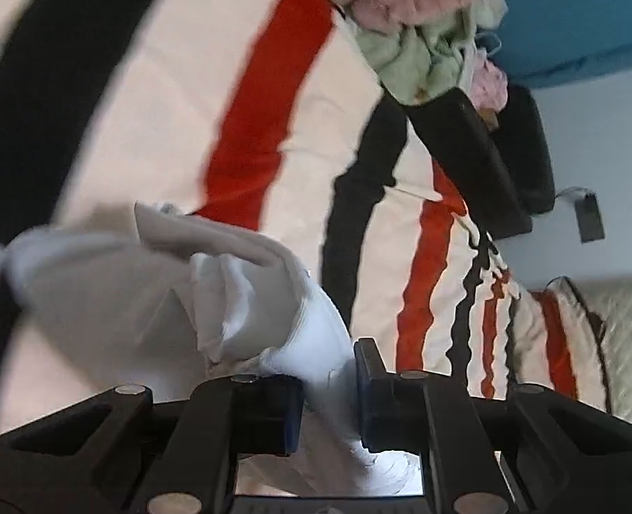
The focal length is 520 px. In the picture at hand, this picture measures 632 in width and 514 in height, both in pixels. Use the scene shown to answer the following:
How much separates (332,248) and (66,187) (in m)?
0.364

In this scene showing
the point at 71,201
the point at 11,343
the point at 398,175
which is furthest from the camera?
the point at 398,175

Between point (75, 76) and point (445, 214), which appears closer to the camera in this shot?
point (75, 76)

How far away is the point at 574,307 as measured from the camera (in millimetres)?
1366

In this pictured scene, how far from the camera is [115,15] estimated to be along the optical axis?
0.336 m

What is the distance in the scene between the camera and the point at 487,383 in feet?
3.322

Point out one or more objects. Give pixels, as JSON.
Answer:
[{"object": "white garment", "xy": [255, 301]}]

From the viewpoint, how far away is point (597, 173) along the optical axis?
1.698 metres

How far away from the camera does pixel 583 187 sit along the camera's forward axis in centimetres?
171.3

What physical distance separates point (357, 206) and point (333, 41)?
8.61 inches

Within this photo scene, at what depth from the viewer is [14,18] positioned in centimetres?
26.4

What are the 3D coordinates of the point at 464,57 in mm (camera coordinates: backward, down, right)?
(-1380, -568, 422)

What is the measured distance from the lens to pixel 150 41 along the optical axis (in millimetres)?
366

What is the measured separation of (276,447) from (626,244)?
69.90 inches

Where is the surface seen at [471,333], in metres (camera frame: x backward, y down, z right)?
(-0.975, 0.149, 0.299)

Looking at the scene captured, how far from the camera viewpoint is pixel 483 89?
5.128 feet

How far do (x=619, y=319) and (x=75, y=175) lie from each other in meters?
1.510
